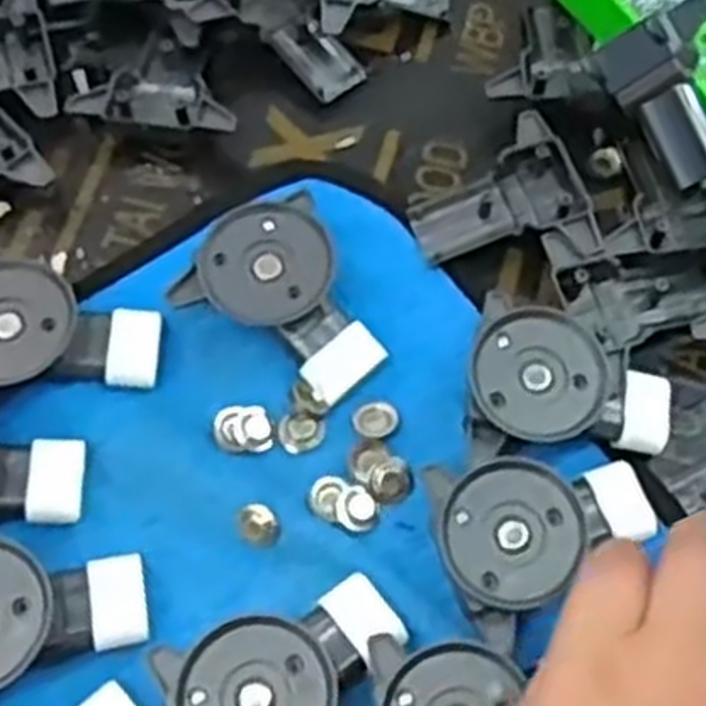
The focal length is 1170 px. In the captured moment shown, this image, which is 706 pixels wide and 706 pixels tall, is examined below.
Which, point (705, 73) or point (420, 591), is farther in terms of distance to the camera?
point (705, 73)

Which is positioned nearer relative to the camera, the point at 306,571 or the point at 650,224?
the point at 306,571

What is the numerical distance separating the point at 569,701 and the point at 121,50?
28.0 cm

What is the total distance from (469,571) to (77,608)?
0.11 m

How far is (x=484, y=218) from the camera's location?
40.0cm

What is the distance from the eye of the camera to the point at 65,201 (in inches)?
16.55

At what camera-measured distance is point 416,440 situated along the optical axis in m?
0.37

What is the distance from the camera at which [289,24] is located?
428mm

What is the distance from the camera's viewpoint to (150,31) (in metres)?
0.43

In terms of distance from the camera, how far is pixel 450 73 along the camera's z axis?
1.434ft

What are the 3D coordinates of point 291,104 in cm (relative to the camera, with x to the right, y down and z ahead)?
(-2.3, -9.3, 43.4)

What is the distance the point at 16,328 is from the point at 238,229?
75mm

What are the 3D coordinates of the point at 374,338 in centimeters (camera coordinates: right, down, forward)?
(0.7, -0.5, 38.1)

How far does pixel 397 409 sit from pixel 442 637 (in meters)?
0.07

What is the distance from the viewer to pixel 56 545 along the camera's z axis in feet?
1.19

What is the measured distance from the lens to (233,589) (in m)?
0.36

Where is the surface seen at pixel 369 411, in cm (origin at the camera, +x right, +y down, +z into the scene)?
(0.5, 1.8, 37.6)

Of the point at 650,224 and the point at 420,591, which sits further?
the point at 650,224

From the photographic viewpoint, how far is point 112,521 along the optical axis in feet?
1.21

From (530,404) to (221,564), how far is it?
0.10m

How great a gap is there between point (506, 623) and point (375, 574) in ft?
0.14
